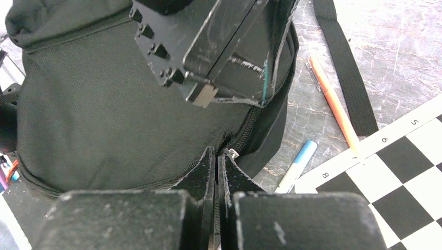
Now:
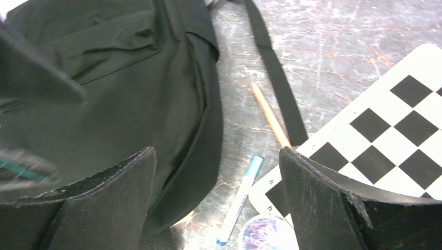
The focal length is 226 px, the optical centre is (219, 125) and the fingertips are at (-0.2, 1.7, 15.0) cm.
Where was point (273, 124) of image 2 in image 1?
[334, 106]
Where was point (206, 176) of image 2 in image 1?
[262, 149]
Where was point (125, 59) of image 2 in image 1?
out of view
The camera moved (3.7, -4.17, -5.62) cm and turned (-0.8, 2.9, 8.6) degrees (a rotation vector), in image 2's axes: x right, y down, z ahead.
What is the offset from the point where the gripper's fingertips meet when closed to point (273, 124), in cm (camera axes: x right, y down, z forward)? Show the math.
Same point in image 1: (334, 106)
Lens distortion: small
Without the rotation = (334, 106) rotated by (0.8, -2.9, -8.6) degrees = (316, 88)
Shift in x = 316 - 273 = 43 px
Pixels from centre = 316 - 219 = 97 px
Depth = (focal length × move right - pixels from centre × move ahead) / shift = (226 × 3.7 - 97 × (-5.62)) / 43 = (836.2 - (-545.14)) / 43 = 1381.34 / 43 = 32.1 cm
Right of the camera = (x - centre x) × depth / focal length = (273 - 219) × 32.1 / 226 = 7.7 cm
Down from the camera = (y - centre y) × depth / focal length = (124 - 125) × 32.1 / 226 = -0.1 cm
Offset = (right, down, depth) - fingertips = (7.7, -0.1, 32.1) - (-0.2, 1.7, 15.0) = (7.9, -1.8, 17.1) cm
Between the fingers? no
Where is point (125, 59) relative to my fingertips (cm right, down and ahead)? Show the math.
Same point in image 1: out of view, so can't triangulate
Depth ≈ 27.2 cm
Right of the camera ≈ -11.5 cm
Down from the camera ≈ -8.0 cm
Offset = (right, down, depth) - fingertips = (-11.5, -8.0, 27.2) - (-0.2, 1.7, 15.0) = (-11.3, -9.7, 12.2) cm
Between the fingers? no
